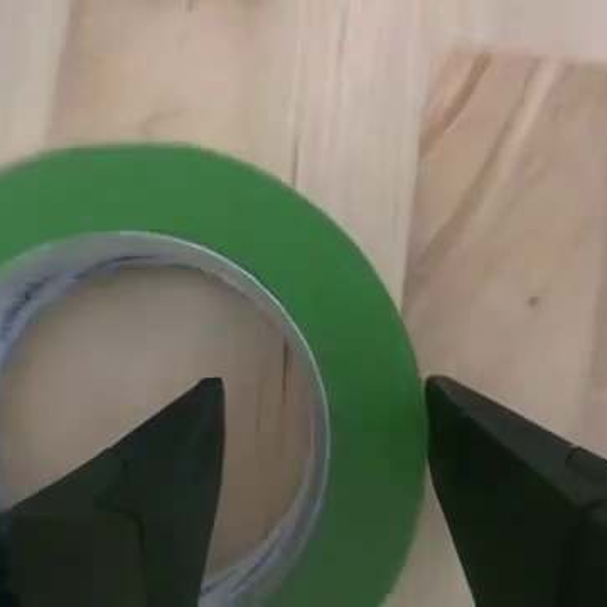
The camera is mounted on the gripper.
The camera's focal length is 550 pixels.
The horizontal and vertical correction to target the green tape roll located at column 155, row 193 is 33 mm to the left and 39 mm up.
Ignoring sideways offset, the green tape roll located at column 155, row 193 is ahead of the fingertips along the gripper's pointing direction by 10 mm.
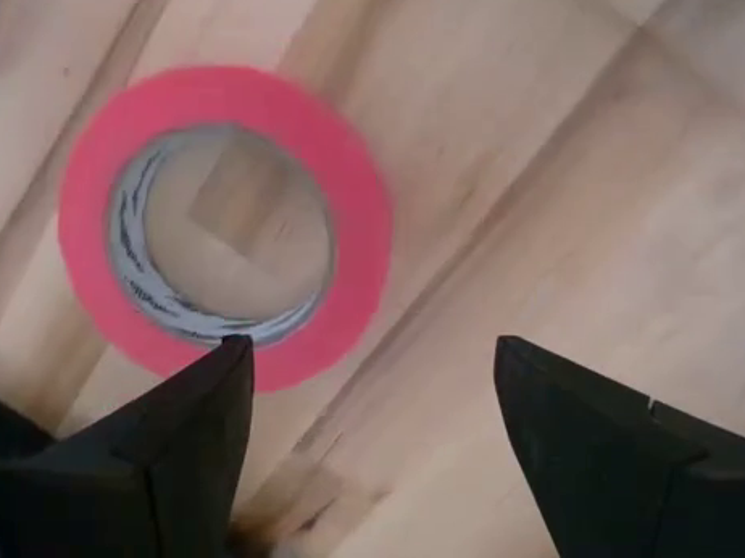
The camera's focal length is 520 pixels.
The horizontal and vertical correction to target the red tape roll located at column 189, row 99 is 58 mm to the left and 51 mm up.
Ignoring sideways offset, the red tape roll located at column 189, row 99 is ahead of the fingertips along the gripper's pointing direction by 86 mm.
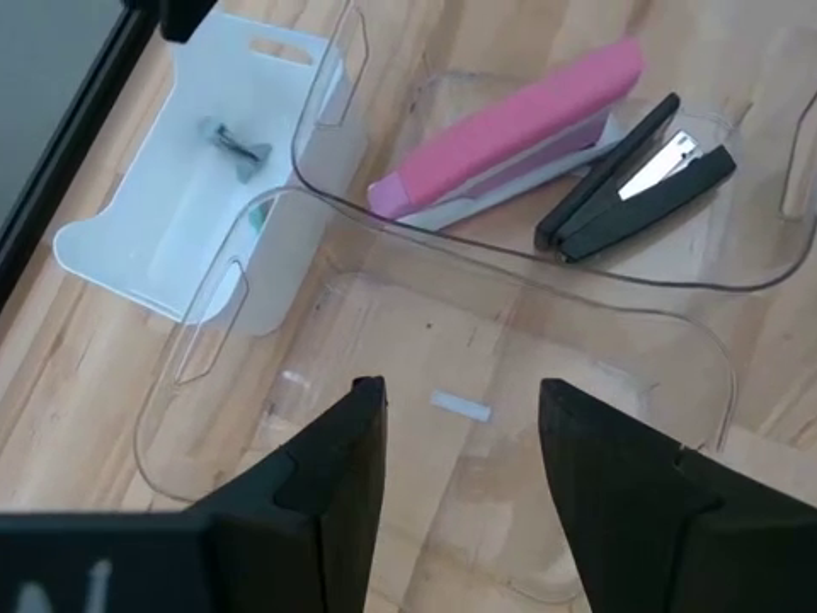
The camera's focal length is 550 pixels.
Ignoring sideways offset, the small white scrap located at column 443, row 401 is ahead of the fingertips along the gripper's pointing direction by 220 mm.
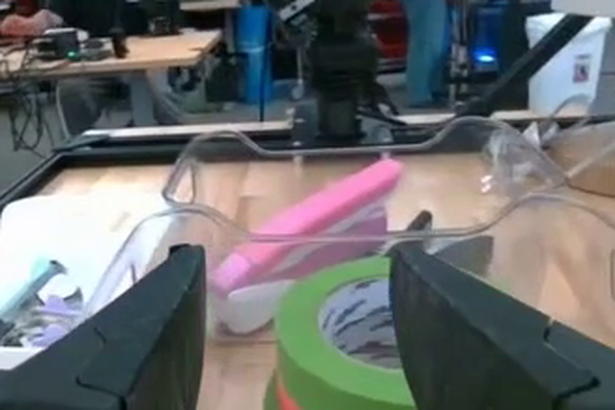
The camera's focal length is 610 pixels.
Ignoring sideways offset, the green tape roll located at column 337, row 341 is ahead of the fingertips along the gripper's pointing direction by 158 mm.
